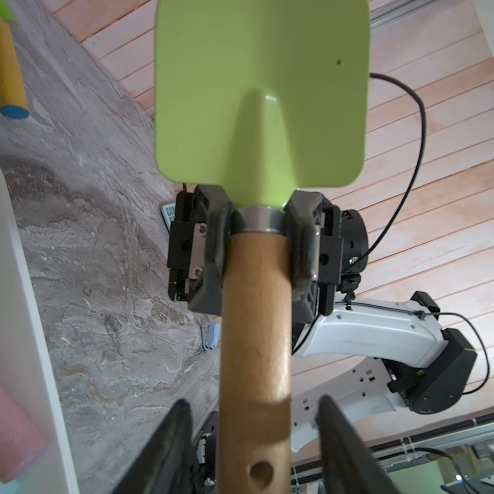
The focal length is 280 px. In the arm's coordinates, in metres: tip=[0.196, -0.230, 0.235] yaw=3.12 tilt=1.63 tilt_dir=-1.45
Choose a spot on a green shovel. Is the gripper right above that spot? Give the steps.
Green shovel: pixel (260, 89)
Spot straight below the gripper: left of the picture
Offset right in the picture ≈ -0.088 m, after correcting for the viewing angle (in raw pixels, the point is right of the landing spot)
Offset up in the picture ≈ 0.020 m
Picture right, in the arm's axes = (cos(yaw), sin(yaw)) = (cos(3.12), sin(3.12)) = (-1.000, 0.022)
Picture up, in the arm's axes = (-sin(yaw), cos(yaw)) = (-0.022, -1.000)
Move = offset right · picture right + offset up · picture up = -0.088 · (-1.000, 0.022) + 0.020 · (-0.022, -1.000) = (0.088, -0.022) m
Target = tip + move = (0.196, -0.230) + (0.088, -0.022) = (0.284, -0.252) m
Distance to move = √(0.088² + (-0.022)²) = 0.091 m
Lined up (within 0.02 m)? 0.091 ≥ 0.02, so no
